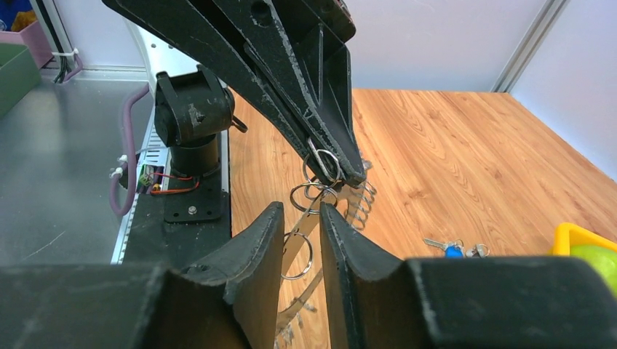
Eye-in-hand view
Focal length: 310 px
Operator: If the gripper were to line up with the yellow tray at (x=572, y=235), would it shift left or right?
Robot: right
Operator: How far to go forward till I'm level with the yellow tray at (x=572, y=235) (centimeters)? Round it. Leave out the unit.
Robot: 11
